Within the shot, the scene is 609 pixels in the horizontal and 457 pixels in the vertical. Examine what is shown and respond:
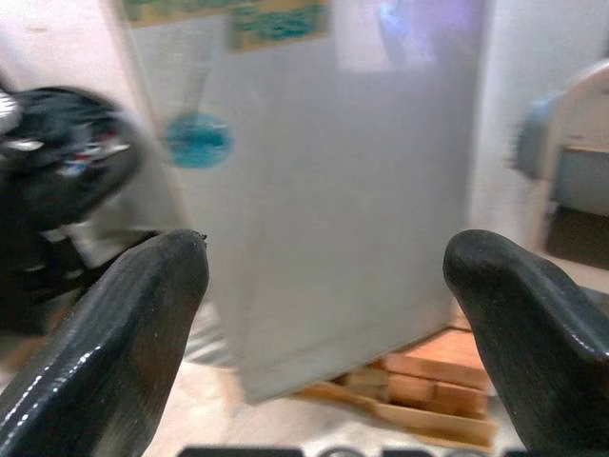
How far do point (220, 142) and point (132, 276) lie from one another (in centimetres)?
40.1

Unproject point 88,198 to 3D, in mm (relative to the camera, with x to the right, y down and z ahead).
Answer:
(-563, -76, 1001)

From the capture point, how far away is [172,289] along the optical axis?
3.04 inches

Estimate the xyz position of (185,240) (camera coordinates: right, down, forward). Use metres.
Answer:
(-0.028, 0.003, 0.089)

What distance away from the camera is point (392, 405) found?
0.857 meters

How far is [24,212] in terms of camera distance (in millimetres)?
870

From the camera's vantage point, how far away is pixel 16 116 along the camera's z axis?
92.7cm

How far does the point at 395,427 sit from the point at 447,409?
4.74 inches

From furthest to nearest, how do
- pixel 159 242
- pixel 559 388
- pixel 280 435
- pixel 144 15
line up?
pixel 280 435 > pixel 144 15 > pixel 159 242 > pixel 559 388

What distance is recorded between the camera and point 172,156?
437mm

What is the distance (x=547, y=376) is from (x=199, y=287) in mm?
75

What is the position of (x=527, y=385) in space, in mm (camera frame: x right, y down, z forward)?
(41, 29, 72)

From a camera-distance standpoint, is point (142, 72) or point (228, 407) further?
point (228, 407)

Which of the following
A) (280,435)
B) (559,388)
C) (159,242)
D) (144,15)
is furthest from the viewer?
(280,435)

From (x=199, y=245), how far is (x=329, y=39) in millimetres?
419

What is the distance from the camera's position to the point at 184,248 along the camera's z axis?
86 mm

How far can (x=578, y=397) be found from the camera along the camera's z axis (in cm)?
6.1

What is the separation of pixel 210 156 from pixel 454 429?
2.528ft

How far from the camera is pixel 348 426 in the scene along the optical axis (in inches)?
34.15

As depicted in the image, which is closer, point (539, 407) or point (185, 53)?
point (539, 407)

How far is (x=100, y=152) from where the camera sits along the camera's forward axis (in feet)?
3.549

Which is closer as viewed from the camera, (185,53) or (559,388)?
(559,388)

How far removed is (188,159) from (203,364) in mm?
766
